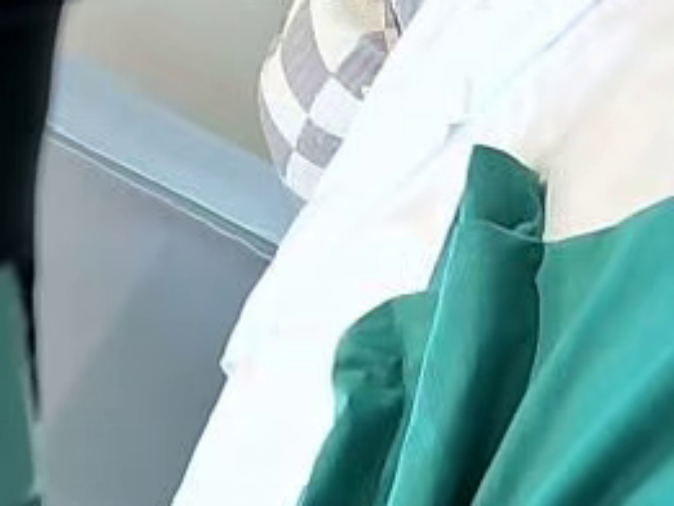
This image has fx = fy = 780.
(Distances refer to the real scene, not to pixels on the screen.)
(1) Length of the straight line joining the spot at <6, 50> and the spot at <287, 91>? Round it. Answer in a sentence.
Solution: distance from the spot at <6, 50> to the spot at <287, 91> is roughly 37 inches
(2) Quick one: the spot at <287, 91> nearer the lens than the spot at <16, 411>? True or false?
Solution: false
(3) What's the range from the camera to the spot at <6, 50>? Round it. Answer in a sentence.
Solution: The spot at <6, 50> lies at roughly 2 inches from the camera.
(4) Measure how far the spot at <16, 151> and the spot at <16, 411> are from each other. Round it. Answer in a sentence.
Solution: The estimated distance from the spot at <16, 411> to the spot at <16, 151> is 1 inch.
